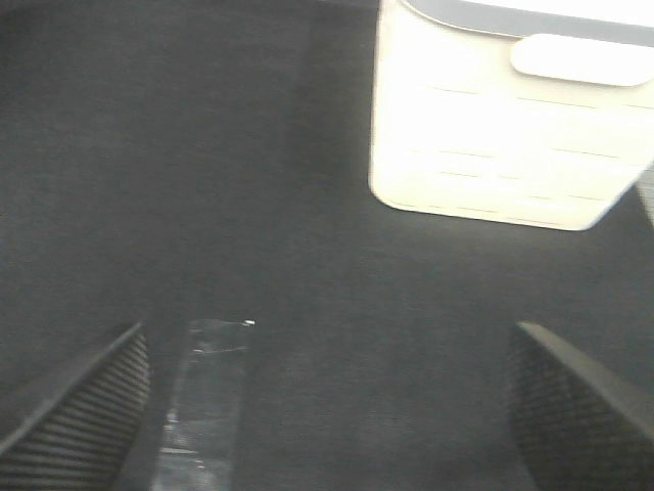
Distance of the point at [253, 237] from the lens, in inches? 17.0 inches
I'm trying to tell which is farther from the camera, the point at [219, 354] or the point at [569, 188]. the point at [569, 188]
Report the depth value at the white bin seen at [502, 133]. I need it in inches. 14.9 inches
what is the distance from camera to the point at [204, 390] minus the distance to the point at [509, 373]
I need it in inches. 8.9 inches
Tell me how far into the scene the point at [491, 362] sits, measured from the camera. I need it in inches. 14.9 inches
